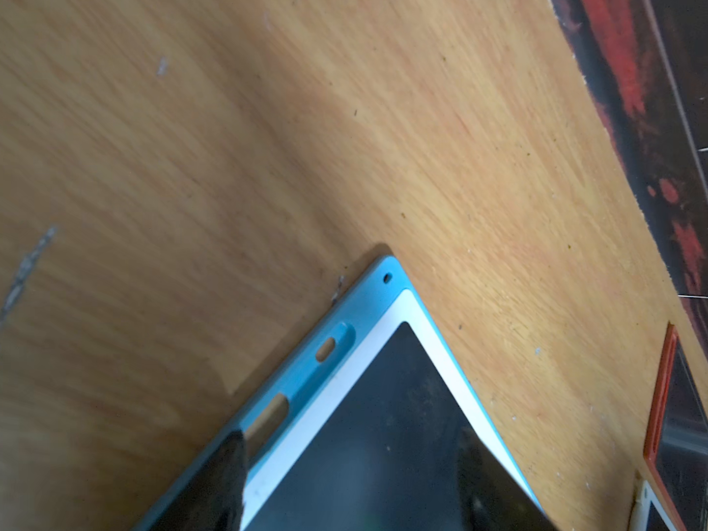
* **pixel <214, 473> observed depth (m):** 0.07
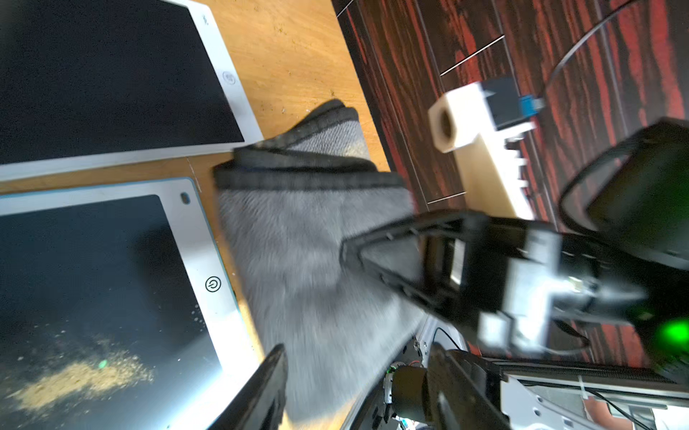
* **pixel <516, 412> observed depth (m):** 0.27
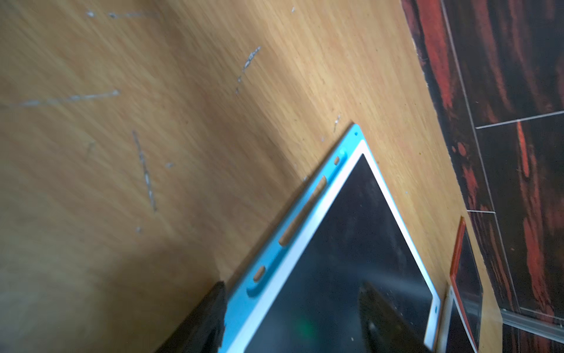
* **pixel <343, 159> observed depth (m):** 0.18
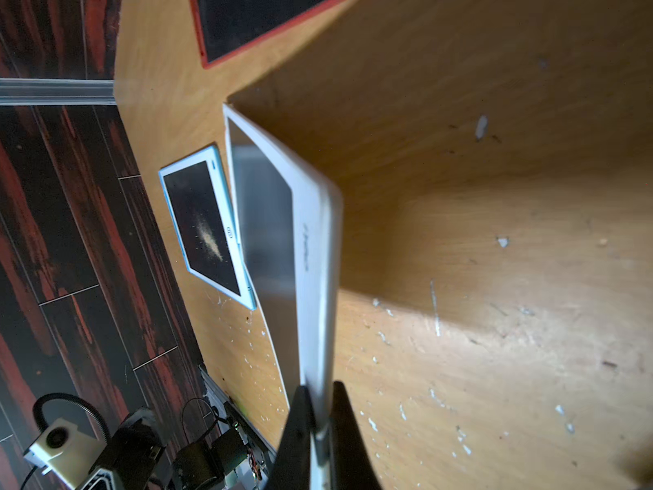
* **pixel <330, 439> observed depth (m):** 0.07
